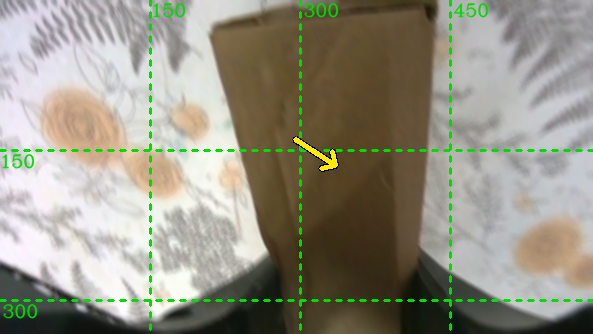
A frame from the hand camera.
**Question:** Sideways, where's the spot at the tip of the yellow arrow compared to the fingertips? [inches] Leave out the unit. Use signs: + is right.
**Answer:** -0.1

